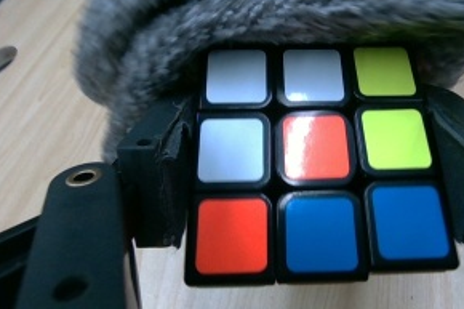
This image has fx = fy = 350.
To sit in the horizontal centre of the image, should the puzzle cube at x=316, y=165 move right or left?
left

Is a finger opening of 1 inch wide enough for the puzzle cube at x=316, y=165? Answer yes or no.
no

